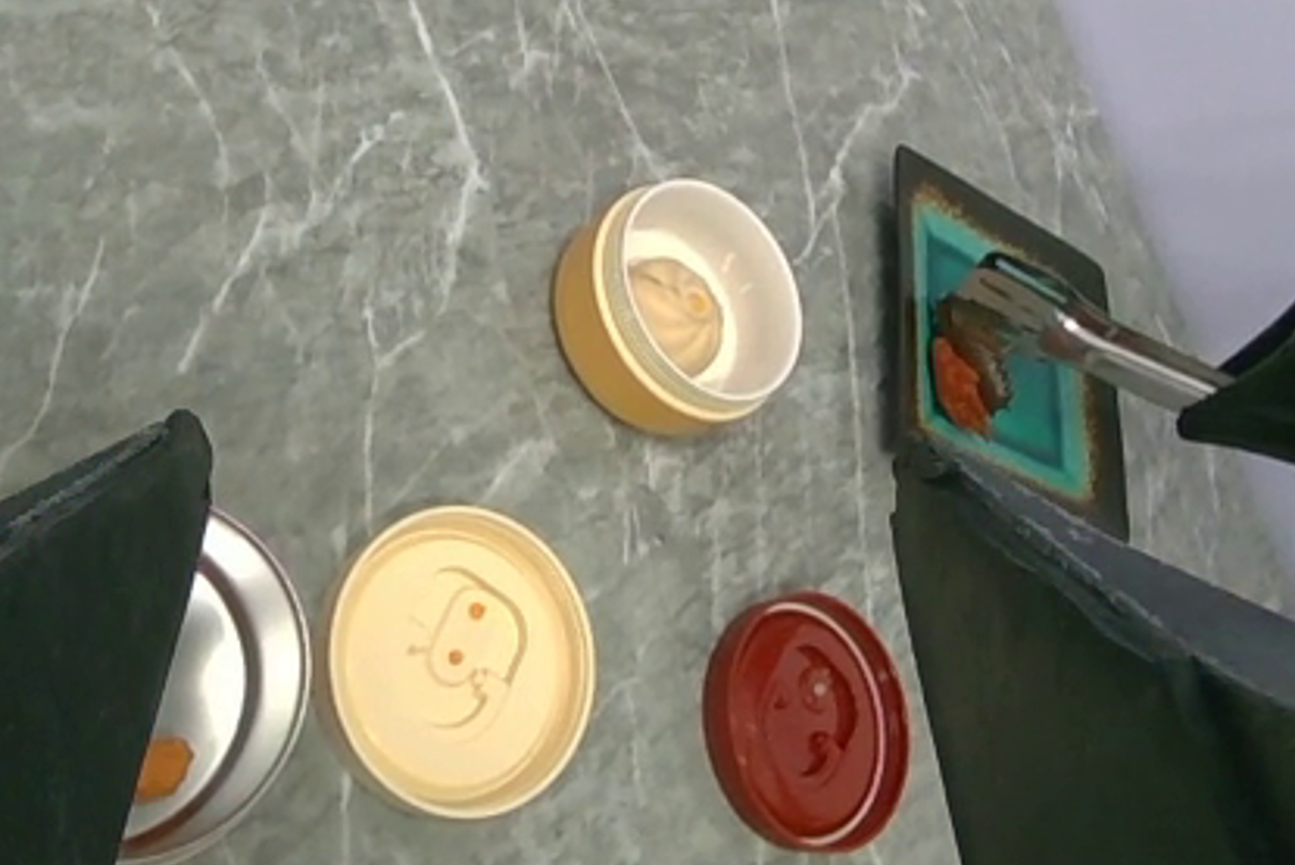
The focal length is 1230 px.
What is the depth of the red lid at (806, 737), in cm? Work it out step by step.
Real size ~ 11.4 cm
Edges: (806, 594), (806, 847)
Size in the image = 847 - 594 = 253 px
Depth = focal length * real size / size in the image = 1230 * 11.4 / 253 = 55.4 cm
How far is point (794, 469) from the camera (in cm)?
63.7
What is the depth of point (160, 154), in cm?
48.6
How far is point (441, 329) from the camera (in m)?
0.536
